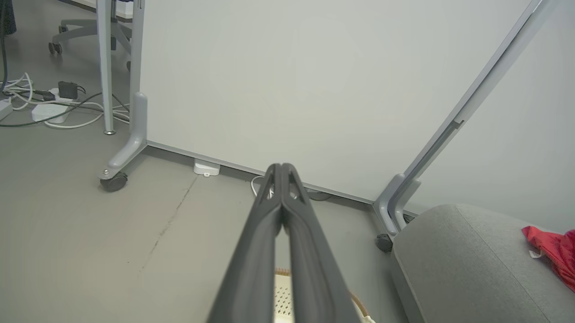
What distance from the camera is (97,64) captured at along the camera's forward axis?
1369 millimetres

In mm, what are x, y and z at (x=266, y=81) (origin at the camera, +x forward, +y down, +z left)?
(648, -217, 64)

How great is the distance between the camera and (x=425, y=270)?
535mm

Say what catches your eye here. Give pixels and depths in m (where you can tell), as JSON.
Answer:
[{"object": "seat", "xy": [466, 264], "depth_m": 0.453}, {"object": "clothing", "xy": [555, 255]}]

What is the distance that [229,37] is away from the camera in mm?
585

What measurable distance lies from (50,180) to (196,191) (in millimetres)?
398

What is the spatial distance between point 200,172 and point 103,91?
0.444 m

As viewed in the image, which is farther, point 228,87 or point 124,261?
point 228,87

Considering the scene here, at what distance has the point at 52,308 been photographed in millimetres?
380

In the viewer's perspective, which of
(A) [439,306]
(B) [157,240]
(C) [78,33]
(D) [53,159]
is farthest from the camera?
(C) [78,33]

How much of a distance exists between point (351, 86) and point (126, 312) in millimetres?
773

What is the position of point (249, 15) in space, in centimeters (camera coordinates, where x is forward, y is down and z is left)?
(55.9, -36.1, 10.1)

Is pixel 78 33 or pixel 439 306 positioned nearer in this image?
pixel 439 306

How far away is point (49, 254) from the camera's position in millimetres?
448

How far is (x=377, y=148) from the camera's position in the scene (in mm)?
776

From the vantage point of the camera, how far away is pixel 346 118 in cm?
71.2

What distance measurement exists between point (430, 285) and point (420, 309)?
0.066m

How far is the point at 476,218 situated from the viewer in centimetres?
51.9
